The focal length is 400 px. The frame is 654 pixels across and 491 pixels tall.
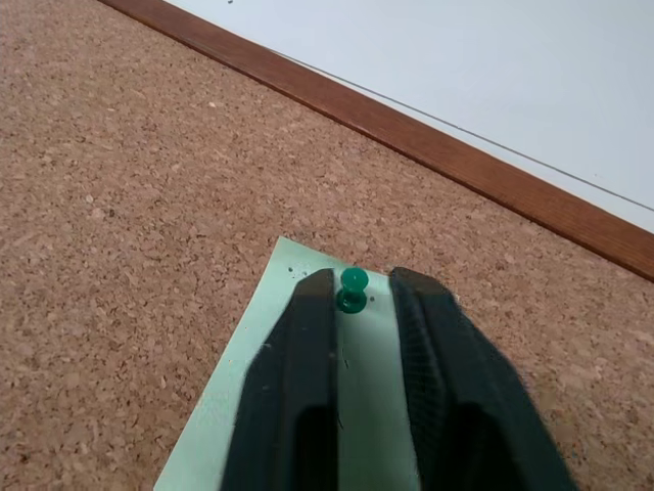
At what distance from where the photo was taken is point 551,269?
11.7 cm

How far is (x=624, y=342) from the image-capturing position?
4.14 inches

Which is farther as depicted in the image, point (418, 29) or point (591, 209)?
point (418, 29)

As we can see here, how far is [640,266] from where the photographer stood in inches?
4.65

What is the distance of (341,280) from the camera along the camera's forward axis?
10.0cm

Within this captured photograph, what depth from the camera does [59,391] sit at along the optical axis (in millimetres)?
88

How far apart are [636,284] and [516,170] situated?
0.05 m

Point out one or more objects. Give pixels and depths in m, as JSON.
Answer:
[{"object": "green pushpin", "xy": [355, 287], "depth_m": 0.099}, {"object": "green note", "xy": [372, 394], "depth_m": 0.092}]

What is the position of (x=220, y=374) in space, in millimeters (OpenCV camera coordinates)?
(-24, 30, 93)

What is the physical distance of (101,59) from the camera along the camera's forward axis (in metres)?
0.16

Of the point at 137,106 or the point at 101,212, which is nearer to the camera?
the point at 101,212

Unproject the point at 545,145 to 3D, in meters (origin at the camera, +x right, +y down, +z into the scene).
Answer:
(0.094, -0.042, 0.166)

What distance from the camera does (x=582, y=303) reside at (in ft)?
0.36

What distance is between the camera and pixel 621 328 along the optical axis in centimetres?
10.7

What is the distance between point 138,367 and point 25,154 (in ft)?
0.28

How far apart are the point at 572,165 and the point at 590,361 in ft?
0.30

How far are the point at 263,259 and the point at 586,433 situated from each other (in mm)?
89

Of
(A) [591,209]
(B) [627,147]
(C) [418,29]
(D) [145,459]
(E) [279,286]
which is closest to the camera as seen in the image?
(D) [145,459]
